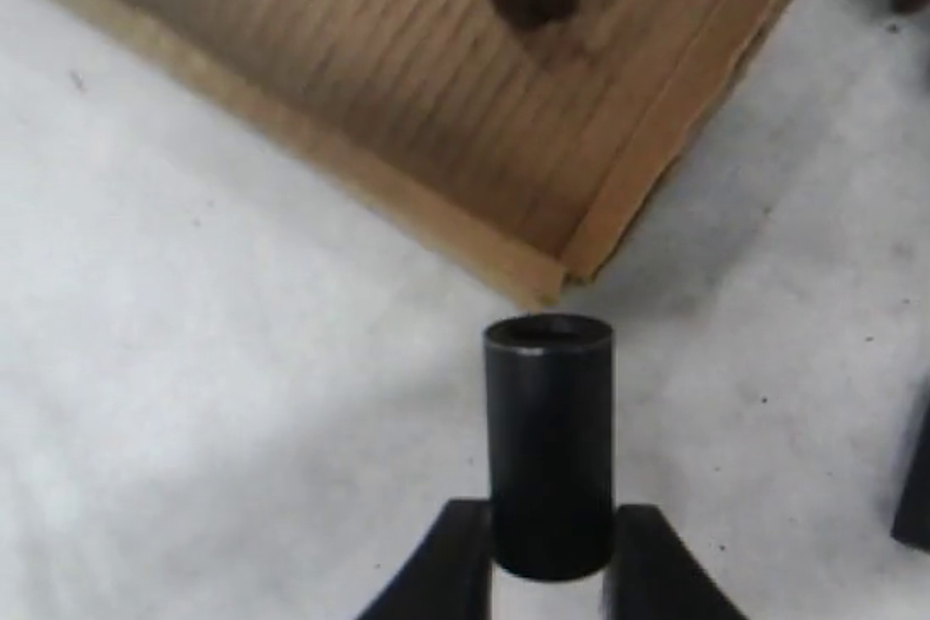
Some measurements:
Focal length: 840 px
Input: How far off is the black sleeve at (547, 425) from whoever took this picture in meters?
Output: 0.11
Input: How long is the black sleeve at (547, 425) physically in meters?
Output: 0.04
